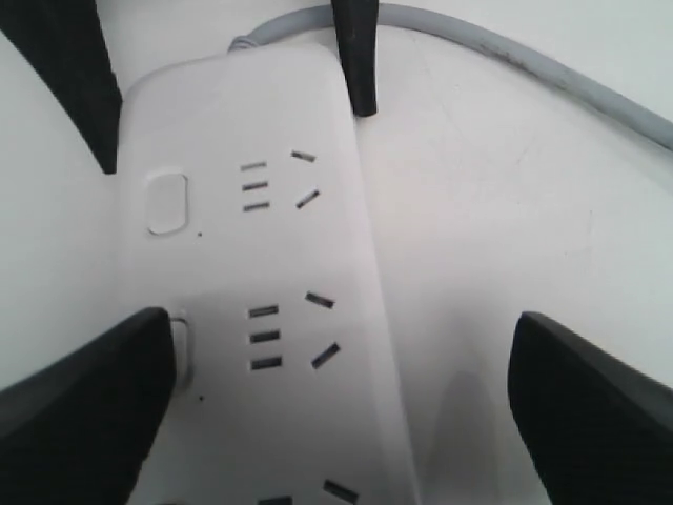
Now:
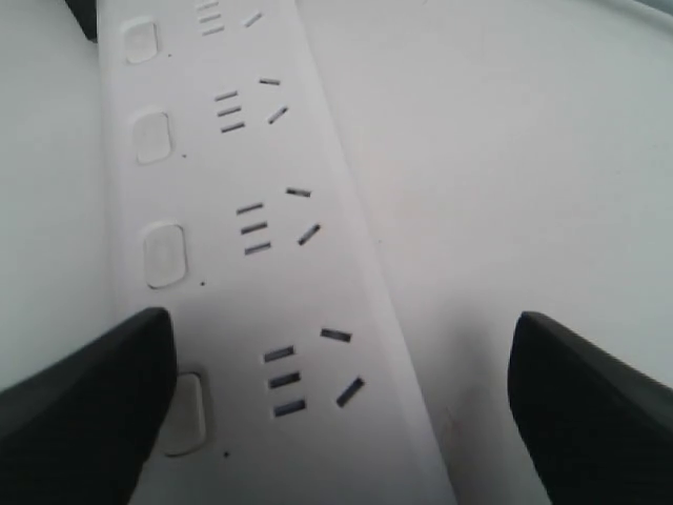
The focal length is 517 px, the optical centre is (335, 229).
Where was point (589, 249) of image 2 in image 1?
out of view
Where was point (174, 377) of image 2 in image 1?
on the gripper
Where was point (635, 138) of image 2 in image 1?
out of view
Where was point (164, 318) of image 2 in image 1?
on the gripper
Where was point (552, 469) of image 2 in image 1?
on the gripper
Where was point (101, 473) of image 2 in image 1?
on the gripper
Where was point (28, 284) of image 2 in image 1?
out of view
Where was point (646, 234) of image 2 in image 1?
out of view
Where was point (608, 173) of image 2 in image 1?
out of view
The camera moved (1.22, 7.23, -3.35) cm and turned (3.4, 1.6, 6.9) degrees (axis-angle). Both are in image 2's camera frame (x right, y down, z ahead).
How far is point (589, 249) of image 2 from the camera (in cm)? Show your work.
Same point in image 1: out of view, so can't triangulate
Depth: about 14.4 cm
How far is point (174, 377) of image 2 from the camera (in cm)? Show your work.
Same point in image 1: it moves with the camera, so can't triangulate
Depth: about 12.2 cm
